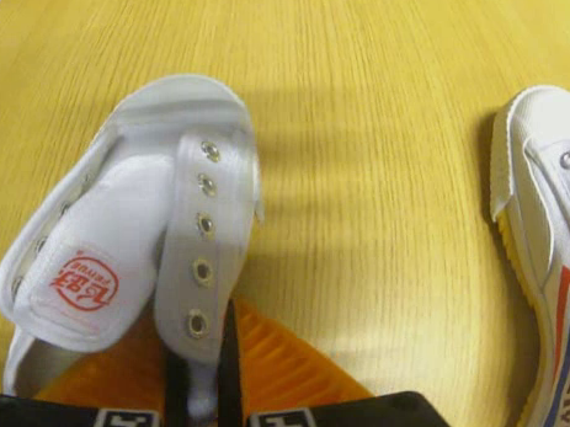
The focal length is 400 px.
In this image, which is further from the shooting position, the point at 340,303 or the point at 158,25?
the point at 158,25

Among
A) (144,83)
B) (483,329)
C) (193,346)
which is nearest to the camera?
(193,346)

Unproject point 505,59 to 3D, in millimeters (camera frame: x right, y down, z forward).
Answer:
(165, -115, 241)

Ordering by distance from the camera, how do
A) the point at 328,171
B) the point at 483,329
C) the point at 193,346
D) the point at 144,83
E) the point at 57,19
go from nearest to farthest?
the point at 193,346, the point at 483,329, the point at 328,171, the point at 144,83, the point at 57,19

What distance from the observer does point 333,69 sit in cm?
23.8

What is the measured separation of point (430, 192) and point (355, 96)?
0.08 m

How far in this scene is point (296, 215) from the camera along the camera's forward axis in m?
0.20

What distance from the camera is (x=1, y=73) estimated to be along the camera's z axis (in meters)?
0.25

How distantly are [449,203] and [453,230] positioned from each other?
0.02 m

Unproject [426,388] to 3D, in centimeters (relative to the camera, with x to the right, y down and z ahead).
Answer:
(6.8, 9.3, 16.1)

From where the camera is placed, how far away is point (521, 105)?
178mm

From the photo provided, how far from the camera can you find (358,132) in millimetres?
218

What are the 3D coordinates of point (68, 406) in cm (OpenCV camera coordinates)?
(-4.4, 5.2, 7.1)

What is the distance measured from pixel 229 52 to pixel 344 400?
24.2 centimetres

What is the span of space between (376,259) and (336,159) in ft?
0.21

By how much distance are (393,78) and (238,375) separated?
0.21 m

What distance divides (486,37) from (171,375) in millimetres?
307

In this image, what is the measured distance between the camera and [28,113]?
0.758 feet

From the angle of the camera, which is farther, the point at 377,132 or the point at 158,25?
the point at 158,25

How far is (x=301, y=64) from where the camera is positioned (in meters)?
0.24

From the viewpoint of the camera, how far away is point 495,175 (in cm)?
18.7

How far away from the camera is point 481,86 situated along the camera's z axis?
23.1 centimetres
